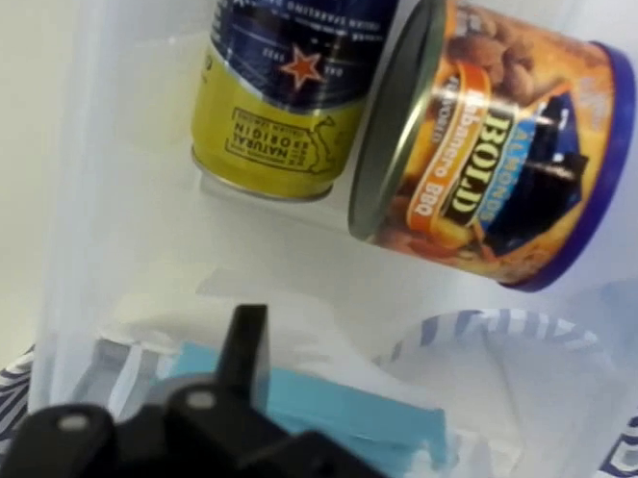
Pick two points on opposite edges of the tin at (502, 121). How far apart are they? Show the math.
Real span ≈ 7.6 cm
Opposite edges: (456, 266), (533, 26)
Span in pixels = √((533 − 456)² + (266 − 26)²) = 252 px
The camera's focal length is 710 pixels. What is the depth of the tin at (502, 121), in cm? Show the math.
Distance = focal length × real span ÷ span in pixels = 710 × 7.6 ÷ 252 = 21.4 cm
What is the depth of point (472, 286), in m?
0.318
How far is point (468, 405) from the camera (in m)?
0.347
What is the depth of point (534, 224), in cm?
21.2
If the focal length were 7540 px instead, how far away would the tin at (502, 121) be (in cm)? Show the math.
Distance = focal length × real span ÷ span in pixels = 7540 × 7.6 ÷ 252 = 227.4 cm
